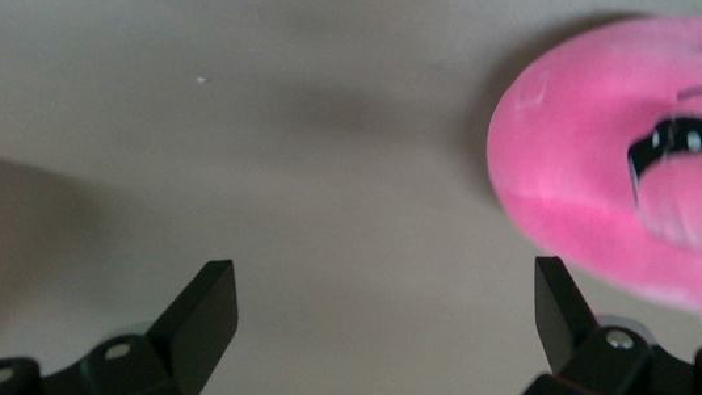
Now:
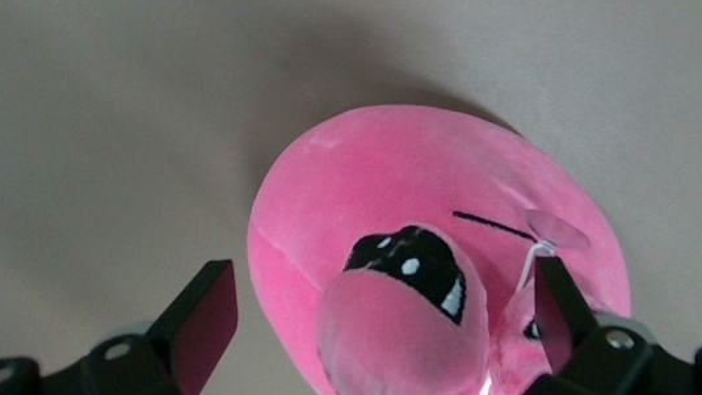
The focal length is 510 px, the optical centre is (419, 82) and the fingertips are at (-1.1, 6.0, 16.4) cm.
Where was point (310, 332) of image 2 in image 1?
[617, 239]
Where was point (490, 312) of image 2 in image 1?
out of view
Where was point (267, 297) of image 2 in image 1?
[554, 239]
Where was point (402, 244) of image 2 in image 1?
[673, 132]
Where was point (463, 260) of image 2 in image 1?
out of view
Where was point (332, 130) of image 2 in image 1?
[528, 90]
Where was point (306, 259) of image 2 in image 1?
[581, 188]
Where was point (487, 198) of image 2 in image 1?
[695, 73]
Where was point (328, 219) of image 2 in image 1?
[581, 152]
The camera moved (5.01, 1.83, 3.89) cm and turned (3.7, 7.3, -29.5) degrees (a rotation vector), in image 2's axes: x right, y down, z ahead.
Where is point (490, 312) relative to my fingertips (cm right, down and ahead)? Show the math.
Same point in image 1: out of view, so can't triangulate
Depth ~ 17.5 cm
Right of the camera = (x - centre x) * depth / focal length = (490 - 419) * 17.5 / 510 = 2.4 cm
Down from the camera = (y - centre y) * depth / focal length = (312 - 82) * 17.5 / 510 = 7.9 cm
Offset = (right, down, depth) - fingertips = (2.4, 7.9, 17.5) - (-1.1, 6.0, 16.4) = (3.5, 1.9, 1.1) cm
Would the fingertips close on that exact spot? no
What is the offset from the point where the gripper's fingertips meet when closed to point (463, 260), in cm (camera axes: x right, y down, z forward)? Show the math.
Same point in image 1: out of view, so can't triangulate
Depth ~ 17.6 cm
Right of the camera = (x - centre x) * depth / focal length = (463 - 419) * 17.6 / 510 = 1.5 cm
Down from the camera = (y - centre y) * depth / focal length = (260 - 82) * 17.6 / 510 = 6.1 cm
Offset = (right, down, depth) - fingertips = (1.5, 6.1, 17.6) - (-1.1, 6.0, 16.4) = (2.6, 0.1, 1.2) cm
Would the fingertips close on that exact spot? maybe
